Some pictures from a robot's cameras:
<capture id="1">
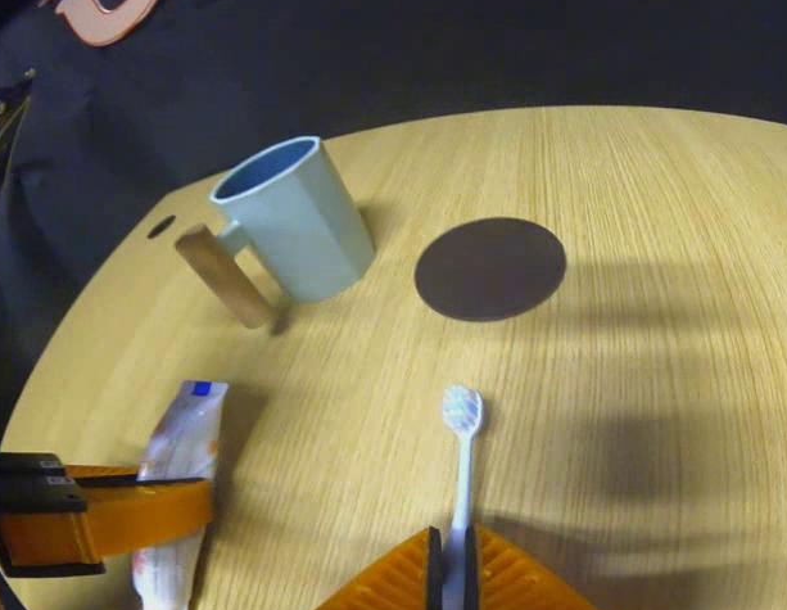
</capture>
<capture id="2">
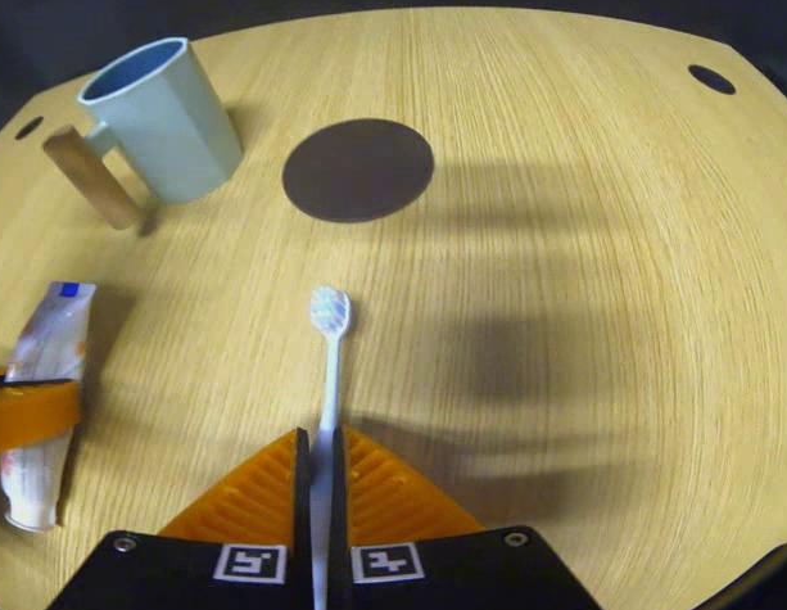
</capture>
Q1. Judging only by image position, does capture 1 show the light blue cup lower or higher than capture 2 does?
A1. lower

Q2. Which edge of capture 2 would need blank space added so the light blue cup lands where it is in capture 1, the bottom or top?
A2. top

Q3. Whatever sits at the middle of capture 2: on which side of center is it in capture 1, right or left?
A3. right

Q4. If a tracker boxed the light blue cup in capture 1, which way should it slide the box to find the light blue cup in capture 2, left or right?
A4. left

